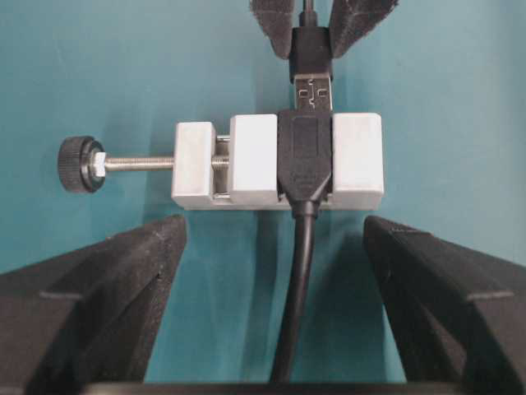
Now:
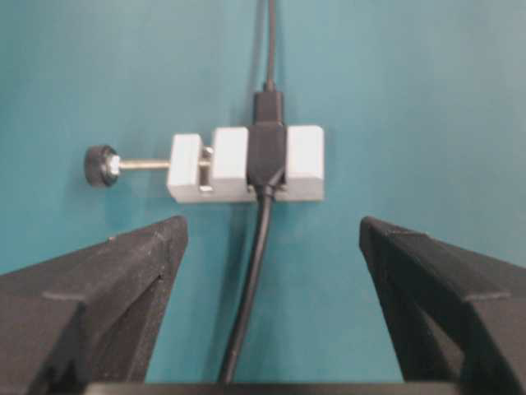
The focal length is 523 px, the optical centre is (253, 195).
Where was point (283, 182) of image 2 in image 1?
[329, 191]
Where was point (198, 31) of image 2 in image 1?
out of view
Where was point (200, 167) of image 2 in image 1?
[213, 168]
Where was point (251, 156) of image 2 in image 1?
[285, 158]
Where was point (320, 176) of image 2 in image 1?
[379, 188]
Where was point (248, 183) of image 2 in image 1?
[280, 192]
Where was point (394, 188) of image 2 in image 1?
[468, 190]
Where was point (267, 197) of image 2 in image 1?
[308, 216]
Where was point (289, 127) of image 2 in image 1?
[336, 115]
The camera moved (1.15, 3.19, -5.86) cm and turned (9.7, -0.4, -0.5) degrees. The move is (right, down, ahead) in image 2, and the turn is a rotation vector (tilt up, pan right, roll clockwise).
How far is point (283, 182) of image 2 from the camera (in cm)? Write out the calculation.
Match in image 1: (329, 191)
Lens distortion: small
With the camera's turn undone = (329, 191) rotated by (-9.7, 0.4, 0.5) degrees = (333, 281)
Disparity in y = 281 - 182 = 99 px
Pixels from centre = 281 - 195 = 86 px
Depth = (focal length × move down - pixels from centre × move ahead) / disparity = (523 × 3.19 - 86 × (-5.86)) / 99 = (1668.37 - (-503.96)) / 99 = 2172.33 / 99 = 21.9 cm
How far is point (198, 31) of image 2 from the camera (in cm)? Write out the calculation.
Match in image 1: out of view, so can't triangulate
Depth by eye ≈ 28.9 cm
